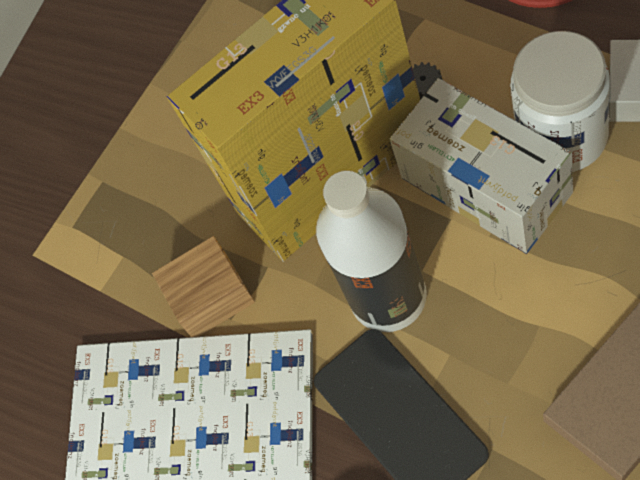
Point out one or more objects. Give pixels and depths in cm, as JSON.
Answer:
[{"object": "box", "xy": [300, 109], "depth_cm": 89.7}, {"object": "bottle", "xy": [370, 253], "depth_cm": 86.8}]

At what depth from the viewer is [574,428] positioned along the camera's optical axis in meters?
0.91

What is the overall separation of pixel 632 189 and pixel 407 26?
259 millimetres

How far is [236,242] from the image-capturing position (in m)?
1.06

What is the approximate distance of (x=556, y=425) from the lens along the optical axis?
3.015ft

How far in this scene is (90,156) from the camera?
1127 millimetres

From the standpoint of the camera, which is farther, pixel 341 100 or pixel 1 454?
pixel 1 454

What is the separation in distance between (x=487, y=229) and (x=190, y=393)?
280 mm

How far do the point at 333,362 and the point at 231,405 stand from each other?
90 millimetres

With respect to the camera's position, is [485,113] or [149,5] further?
[149,5]

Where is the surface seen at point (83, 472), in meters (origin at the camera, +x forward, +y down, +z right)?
(0.990, 0.189, -0.192)

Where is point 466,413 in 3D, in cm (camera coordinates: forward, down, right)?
(95.7, 13.6, 11.5)

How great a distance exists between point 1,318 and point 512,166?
0.47 m

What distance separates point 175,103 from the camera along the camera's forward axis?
881 mm

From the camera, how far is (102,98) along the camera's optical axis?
1151mm

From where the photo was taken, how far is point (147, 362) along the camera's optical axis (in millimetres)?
1019

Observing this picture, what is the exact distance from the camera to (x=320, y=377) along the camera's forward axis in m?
0.98

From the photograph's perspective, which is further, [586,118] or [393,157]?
[393,157]
